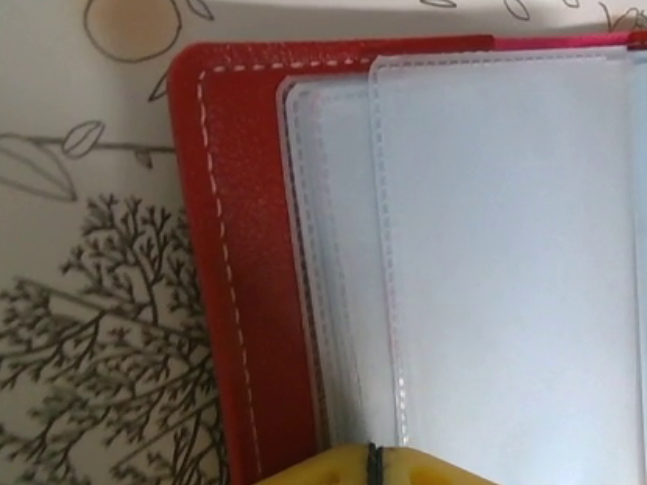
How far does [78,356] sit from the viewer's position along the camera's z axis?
82 millimetres

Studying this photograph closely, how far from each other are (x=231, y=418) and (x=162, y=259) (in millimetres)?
24

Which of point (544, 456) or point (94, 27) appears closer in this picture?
point (94, 27)

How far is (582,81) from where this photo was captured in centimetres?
10.4

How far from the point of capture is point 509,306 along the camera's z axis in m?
0.100

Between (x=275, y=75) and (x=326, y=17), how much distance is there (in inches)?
0.86

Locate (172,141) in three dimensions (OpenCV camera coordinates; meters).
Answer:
(-0.021, -0.014, 0.087)

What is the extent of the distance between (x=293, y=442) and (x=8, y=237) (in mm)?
46

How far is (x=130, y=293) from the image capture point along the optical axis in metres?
0.085

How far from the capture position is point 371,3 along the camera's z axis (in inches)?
3.95

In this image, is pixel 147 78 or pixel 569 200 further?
pixel 569 200

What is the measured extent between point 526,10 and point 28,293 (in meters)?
0.100

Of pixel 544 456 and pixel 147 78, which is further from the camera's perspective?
pixel 544 456

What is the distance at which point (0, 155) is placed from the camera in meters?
0.077

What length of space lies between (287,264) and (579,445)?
0.069 metres

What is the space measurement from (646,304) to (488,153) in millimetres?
52

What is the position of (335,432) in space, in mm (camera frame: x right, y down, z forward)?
(2, 28, 88)

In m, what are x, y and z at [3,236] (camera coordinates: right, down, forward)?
(-0.040, -0.001, 0.078)

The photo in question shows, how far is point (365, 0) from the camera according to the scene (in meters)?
0.100

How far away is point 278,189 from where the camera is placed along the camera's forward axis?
0.268ft

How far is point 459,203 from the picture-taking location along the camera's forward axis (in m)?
0.094
